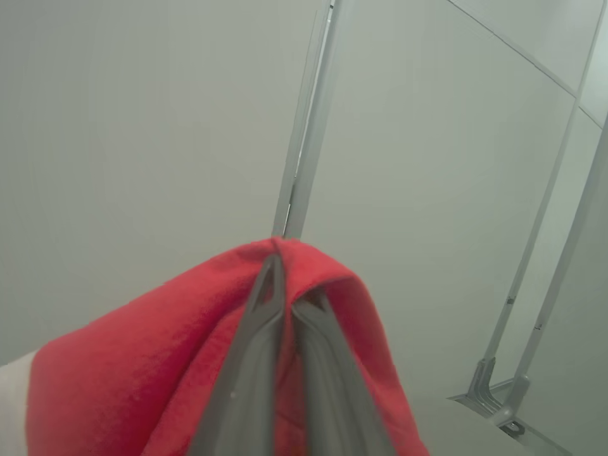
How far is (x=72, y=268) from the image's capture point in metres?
0.475

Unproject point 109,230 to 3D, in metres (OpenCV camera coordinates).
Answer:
(-0.314, 0.003, 0.490)

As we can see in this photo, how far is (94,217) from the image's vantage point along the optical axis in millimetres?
477

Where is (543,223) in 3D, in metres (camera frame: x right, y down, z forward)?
(0.751, -0.015, 0.993)

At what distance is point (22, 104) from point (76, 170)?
105mm

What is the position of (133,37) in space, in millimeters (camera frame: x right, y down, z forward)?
(-251, -282, 453)

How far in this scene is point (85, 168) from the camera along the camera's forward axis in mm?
459

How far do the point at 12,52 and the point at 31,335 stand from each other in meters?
0.412

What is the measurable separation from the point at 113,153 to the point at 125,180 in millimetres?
44

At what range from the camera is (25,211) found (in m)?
0.429

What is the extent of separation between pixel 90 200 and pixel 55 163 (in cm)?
6.9

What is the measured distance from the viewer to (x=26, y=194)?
1.399 ft

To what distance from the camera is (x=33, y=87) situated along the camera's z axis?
40.9cm

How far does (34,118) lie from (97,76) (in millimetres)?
105

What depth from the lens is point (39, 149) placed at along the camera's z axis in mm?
425

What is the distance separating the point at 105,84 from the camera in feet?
1.479

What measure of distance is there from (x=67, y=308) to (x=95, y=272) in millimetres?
75

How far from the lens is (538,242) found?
1.004m
